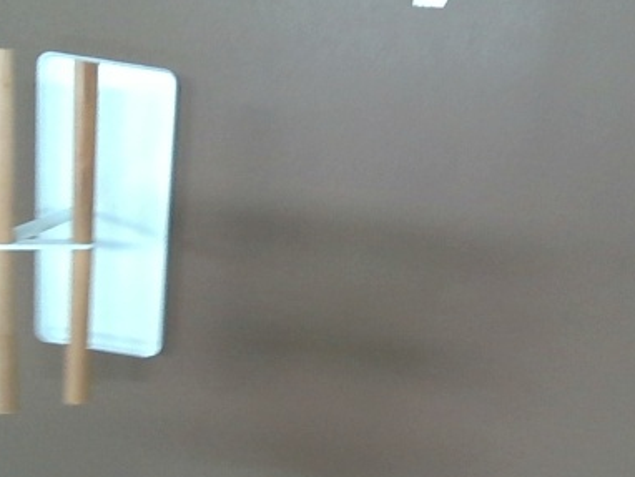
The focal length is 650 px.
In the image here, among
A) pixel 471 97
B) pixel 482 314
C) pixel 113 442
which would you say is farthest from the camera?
pixel 113 442

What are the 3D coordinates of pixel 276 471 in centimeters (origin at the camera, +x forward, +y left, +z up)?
(59.2, 3.8, -21.9)

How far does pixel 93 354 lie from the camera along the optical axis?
58.0cm

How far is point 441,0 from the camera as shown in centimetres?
49.3

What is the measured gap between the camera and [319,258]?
54.3cm

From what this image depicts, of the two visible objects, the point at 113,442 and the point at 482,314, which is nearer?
the point at 482,314

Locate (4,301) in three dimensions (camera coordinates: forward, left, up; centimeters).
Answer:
(43.0, 20.4, -4.2)

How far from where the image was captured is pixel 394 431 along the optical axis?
572mm

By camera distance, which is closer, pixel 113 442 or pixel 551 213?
pixel 551 213

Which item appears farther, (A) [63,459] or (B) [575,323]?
(A) [63,459]

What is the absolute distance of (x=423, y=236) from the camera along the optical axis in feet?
1.746

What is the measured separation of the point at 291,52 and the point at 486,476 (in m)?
0.409

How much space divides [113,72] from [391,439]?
388 mm

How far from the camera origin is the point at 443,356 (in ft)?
1.815

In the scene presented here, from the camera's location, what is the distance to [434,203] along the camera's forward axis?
0.526m

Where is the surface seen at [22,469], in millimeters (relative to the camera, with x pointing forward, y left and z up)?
(613, 281, -221)

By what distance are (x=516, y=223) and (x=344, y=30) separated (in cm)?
20.3

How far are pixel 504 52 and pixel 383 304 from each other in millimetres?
223

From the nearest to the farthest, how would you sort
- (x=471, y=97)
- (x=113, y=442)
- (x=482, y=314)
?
1. (x=471, y=97)
2. (x=482, y=314)
3. (x=113, y=442)

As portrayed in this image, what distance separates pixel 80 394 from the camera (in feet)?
1.553

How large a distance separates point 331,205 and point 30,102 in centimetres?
25.2

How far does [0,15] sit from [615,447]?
2.065 ft

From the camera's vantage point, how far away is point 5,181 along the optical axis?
41.6cm
